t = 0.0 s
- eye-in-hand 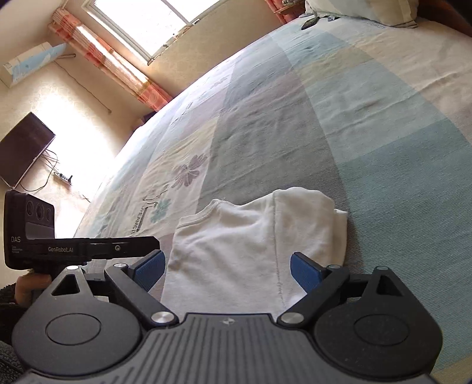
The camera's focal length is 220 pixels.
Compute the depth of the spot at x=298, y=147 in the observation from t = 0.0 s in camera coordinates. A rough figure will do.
Roughly 300 mm.
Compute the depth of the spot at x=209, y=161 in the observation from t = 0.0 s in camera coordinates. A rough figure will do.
The spot at x=209, y=161 in the observation from t = 0.0 s sits about 461 mm away.
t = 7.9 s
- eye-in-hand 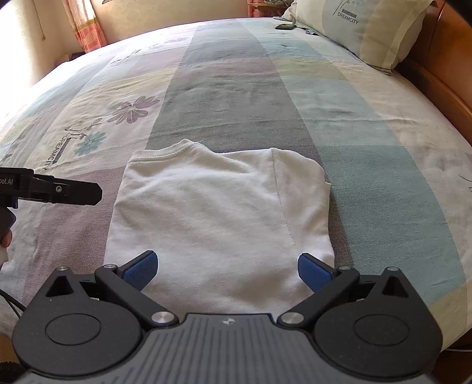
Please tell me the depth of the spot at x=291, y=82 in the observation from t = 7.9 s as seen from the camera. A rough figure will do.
388 mm or so.
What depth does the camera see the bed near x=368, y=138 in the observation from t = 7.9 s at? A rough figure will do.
Estimated at 280 mm.
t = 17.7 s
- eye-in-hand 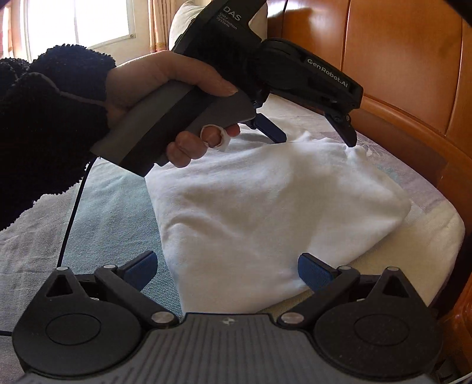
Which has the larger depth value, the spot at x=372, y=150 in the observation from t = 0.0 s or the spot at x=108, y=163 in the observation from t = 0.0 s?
Looks like the spot at x=108, y=163 in the observation from t = 0.0 s.
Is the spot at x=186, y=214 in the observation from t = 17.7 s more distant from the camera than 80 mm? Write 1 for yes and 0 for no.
1
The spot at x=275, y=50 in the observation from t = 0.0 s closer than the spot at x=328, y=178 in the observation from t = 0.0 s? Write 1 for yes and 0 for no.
0
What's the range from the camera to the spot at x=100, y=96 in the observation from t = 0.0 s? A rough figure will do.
2248 mm from the camera.
